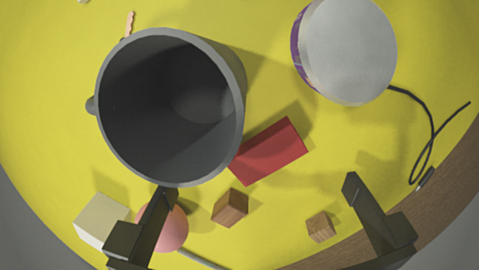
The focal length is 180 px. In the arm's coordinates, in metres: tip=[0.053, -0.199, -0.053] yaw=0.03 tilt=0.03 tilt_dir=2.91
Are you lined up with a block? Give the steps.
Block: pixel (267, 152)
Going straight down, the gripper lands at: (260, 148)
Gap right in the picture ≈ 0.006 m
Gap up in the picture ≈ -0.004 m
Picture right, in the arm's axes = (cos(yaw), sin(yaw)) = (cos(0.03), sin(0.03)) = (1.000, 0.030)
Picture up, in the arm's axes = (-sin(yaw), cos(yaw)) = (-0.030, 1.000)
Move = gap right × picture right + gap up × picture up = 0.006 × (1.000, 0.030) + (-0.004) × (-0.030, 1.000) = (0.006, -0.004) m
Goal = tip + move = (0.053, -0.199) + (0.006, -0.004) = (0.059, -0.203) m
Distance to move = √(0.006² + (-0.004)²) = 0.007 m
Lined up (within 0.02 m)? 0.007 < 0.02, so yes
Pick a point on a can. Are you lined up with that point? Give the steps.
Can: pixel (344, 49)
Going straight down, the gripper lands at: (260, 148)
Gap right in the picture ≈ 0.054 m
Gap up in the picture ≈ 0.079 m
Picture right, in the arm's axes = (cos(yaw), sin(yaw)) = (cos(0.03), sin(0.03)) = (1.000, 0.030)
Picture up, in the arm's axes = (-sin(yaw), cos(yaw)) = (-0.030, 1.000)
Move = gap right × picture right + gap up × picture up = 0.054 × (1.000, 0.030) + 0.079 × (-0.030, 1.000) = (0.052, 0.081) m
Goal = tip + move = (0.053, -0.199) + (0.052, 0.081) = (0.105, -0.118) m
Distance to move = √(0.052² + 0.081²) = 0.096 m
Lined up (within 0.02 m)? 0.096 ≥ 0.02, so no
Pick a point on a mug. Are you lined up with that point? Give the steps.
Mug: pixel (171, 106)
Going straight down, the gripper lands at: (260, 148)
Gap right in the picture ≈ -0.076 m
Gap up in the picture ≈ 0.032 m
Picture right, in the arm's axes = (cos(yaw), sin(yaw)) = (cos(0.03), sin(0.03)) = (1.000, 0.030)
Picture up, in the arm's axes = (-sin(yaw), cos(yaw)) = (-0.030, 1.000)
Move = gap right × picture right + gap up × picture up = -0.076 × (1.000, 0.030) + 0.032 × (-0.030, 1.000) = (-0.077, 0.030) m
Goal = tip + move = (0.053, -0.199) + (-0.077, 0.030) = (-0.024, -0.169) m
Distance to move = √((-0.077)² + 0.030²) = 0.083 m
Lined up (within 0.02 m)? 0.083 ≥ 0.02, so no
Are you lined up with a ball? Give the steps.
Ball: pixel (171, 229)
Going straight down, the gripper lands at: (260, 148)
Gap right in the picture ≈ -0.086 m
Gap up in the picture ≈ -0.081 m
Picture right, in the arm's axes = (cos(yaw), sin(yaw)) = (cos(0.03), sin(0.03)) = (1.000, 0.030)
Picture up, in the arm's axes = (-sin(yaw), cos(yaw)) = (-0.030, 1.000)
Move = gap right × picture right + gap up × picture up = -0.086 × (1.000, 0.030) + (-0.081) × (-0.030, 1.000) = (-0.084, -0.084) m
Goal = tip + move = (0.053, -0.199) + (-0.084, -0.084) = (-0.031, -0.283) m
Distance to move = √((-0.084)² + (-0.084)²) = 0.119 m
Lined up (within 0.02 m)? 0.119 ≥ 0.02, so no
